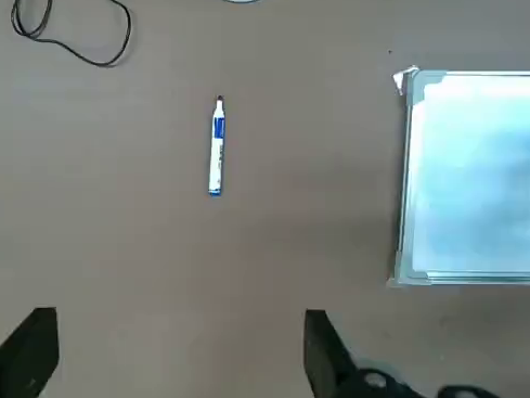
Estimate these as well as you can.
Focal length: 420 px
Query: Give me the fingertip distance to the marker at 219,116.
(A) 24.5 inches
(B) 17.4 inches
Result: B
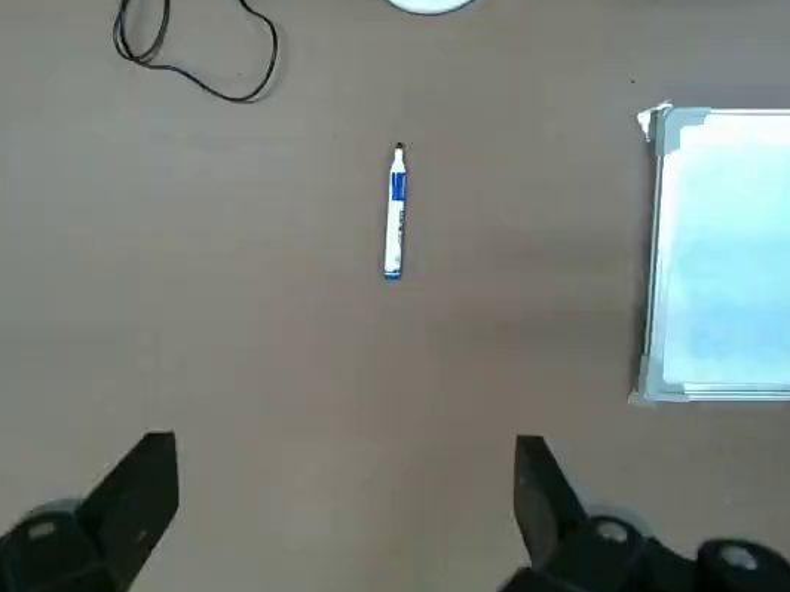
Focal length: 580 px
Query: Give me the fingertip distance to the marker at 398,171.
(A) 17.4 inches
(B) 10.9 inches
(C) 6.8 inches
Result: A
